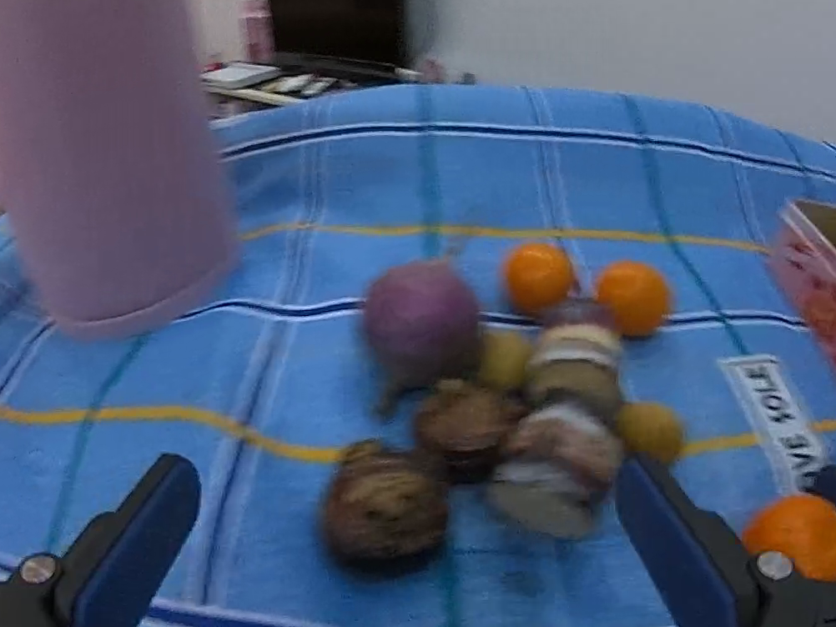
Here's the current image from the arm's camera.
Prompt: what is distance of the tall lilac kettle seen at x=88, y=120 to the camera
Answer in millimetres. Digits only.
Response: 182

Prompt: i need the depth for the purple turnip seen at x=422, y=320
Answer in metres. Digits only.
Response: 0.181

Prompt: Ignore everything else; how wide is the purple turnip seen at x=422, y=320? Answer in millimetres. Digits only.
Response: 42

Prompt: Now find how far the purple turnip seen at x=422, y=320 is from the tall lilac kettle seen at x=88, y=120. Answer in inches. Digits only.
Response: 6.7

